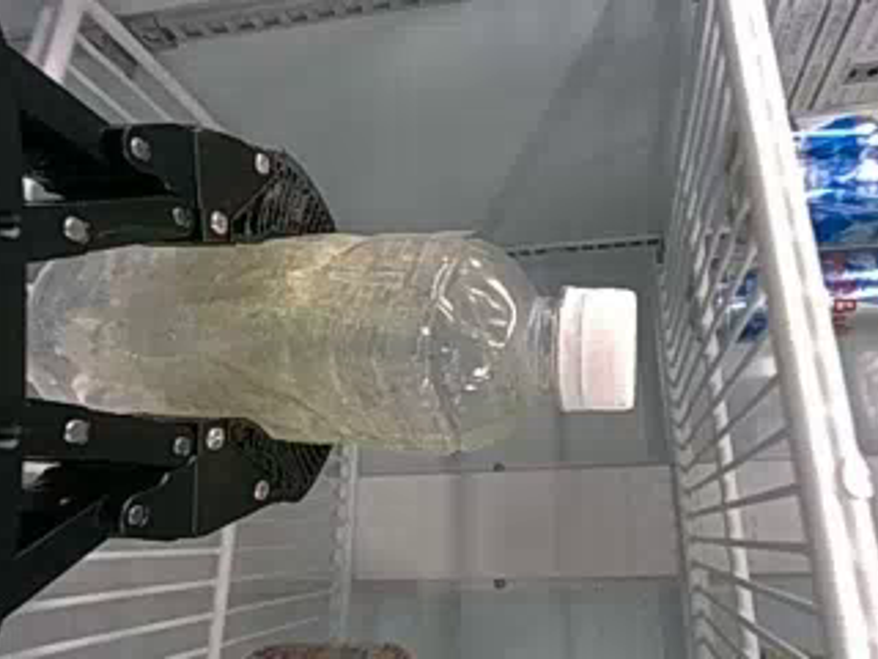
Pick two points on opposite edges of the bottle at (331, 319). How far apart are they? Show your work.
Real size ~ 5.3 cm
Edge pixels: (331, 234), (331, 440)
Apparent size = 440 - 234 = 206 px
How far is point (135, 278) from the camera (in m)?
0.148
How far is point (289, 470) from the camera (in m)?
0.159
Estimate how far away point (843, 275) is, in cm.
33.9
